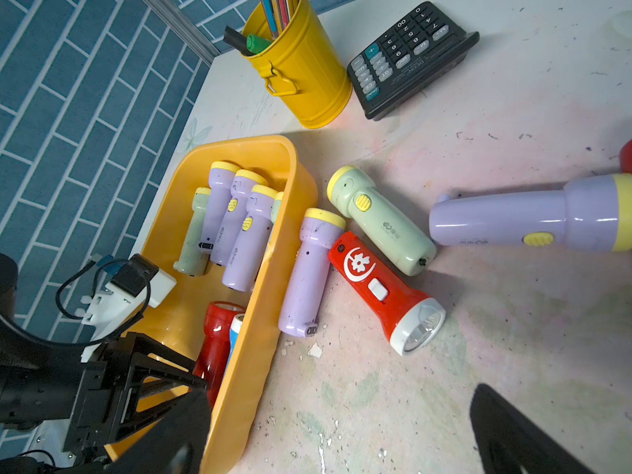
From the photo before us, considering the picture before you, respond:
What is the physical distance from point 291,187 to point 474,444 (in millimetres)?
245

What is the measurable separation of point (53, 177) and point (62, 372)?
455 millimetres

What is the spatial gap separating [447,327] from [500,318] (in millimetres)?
39

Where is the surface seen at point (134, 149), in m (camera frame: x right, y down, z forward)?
(-0.399, -0.179, 0.624)

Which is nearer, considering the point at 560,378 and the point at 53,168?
the point at 560,378

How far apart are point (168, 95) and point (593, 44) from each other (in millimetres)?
752

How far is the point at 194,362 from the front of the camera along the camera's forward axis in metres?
0.309

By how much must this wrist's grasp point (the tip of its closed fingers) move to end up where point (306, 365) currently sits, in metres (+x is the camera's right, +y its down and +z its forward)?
(-0.015, 0.071, 0.181)

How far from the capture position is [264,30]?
13.56 inches

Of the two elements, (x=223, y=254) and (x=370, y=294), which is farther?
(x=223, y=254)

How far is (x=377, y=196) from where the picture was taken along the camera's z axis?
9.97 inches

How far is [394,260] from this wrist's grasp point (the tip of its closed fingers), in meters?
0.151

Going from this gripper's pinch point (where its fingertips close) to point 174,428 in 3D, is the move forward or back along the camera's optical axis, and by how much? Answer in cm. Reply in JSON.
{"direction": "back", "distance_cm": 1.7}

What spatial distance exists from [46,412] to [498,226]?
0.385 m

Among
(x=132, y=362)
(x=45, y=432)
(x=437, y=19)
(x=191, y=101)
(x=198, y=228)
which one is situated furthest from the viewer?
(x=191, y=101)

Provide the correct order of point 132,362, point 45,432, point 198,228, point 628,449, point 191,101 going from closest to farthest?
point 628,449 < point 132,362 < point 198,228 < point 45,432 < point 191,101

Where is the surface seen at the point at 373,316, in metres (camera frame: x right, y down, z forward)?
(0.057, 0.072, 0.252)

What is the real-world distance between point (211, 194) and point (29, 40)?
43.4cm

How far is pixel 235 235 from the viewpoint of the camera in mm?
344

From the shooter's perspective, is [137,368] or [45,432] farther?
[45,432]

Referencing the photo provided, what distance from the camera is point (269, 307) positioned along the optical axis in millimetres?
264

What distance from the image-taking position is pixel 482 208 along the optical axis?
199 mm

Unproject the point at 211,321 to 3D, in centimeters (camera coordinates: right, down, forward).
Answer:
(-11.4, 8.7, 29.8)

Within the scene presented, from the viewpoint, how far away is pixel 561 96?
0.223 meters

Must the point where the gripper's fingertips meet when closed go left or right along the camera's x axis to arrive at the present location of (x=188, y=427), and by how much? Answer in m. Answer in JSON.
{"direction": "left", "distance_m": 0.045}

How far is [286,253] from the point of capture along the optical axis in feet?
0.896

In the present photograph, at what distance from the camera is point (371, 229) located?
243 millimetres
